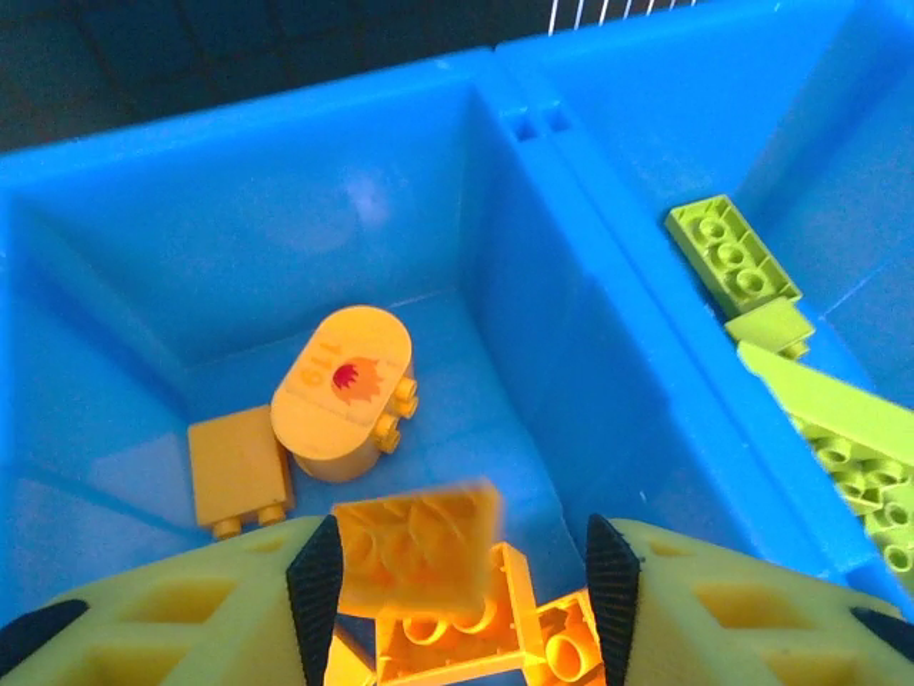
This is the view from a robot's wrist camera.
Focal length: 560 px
1. Is the orange brick at <446, 649> within a radius of 50 mm around the gripper fingertips? (Y/N)
N
